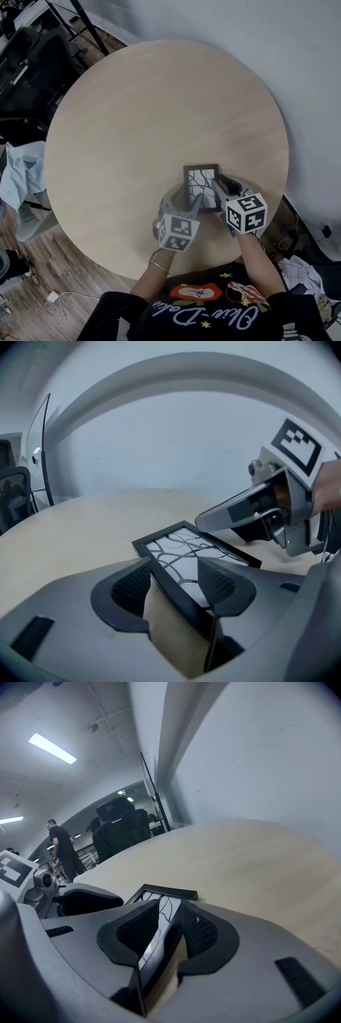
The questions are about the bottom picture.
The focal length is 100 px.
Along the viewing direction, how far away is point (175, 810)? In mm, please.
1704 millimeters.

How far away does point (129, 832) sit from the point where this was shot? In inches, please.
33.0 inches.

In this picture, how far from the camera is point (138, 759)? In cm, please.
213.8 centimeters.

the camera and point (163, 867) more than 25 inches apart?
No.

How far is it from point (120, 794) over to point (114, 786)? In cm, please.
40.6 centimeters.

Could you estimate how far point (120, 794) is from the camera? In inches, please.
107.9 inches.

